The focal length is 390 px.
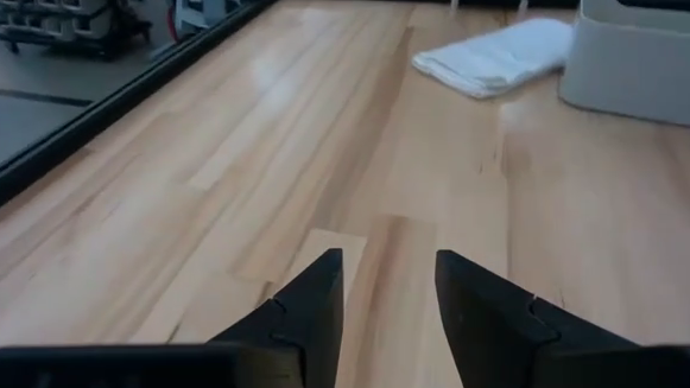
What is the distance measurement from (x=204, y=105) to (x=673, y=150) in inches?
17.89

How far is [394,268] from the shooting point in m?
0.25

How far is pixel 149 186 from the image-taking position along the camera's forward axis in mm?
323

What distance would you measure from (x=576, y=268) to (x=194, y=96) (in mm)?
410

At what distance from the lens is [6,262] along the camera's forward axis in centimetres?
26.9

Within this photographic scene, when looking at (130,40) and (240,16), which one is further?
(130,40)

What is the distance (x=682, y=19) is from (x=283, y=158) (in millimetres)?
454

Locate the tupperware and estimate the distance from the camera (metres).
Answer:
(654, 57), 0.321 metres

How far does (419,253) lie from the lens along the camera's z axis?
0.26 m

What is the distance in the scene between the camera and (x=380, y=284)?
9.37 inches

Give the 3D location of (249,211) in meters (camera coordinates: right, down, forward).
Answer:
(-0.072, 0.014, 0.294)

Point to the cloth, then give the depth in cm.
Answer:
(494, 55), 45.8 cm

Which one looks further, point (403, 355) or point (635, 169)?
point (635, 169)

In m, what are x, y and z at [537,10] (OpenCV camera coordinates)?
(0.307, -0.293, 0.606)

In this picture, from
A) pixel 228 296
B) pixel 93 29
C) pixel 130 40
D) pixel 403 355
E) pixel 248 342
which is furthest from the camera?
pixel 130 40

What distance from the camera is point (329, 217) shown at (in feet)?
0.93

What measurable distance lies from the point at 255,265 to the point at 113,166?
0.19m

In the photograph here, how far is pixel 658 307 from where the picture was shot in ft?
0.70

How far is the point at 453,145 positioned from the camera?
34.4 centimetres
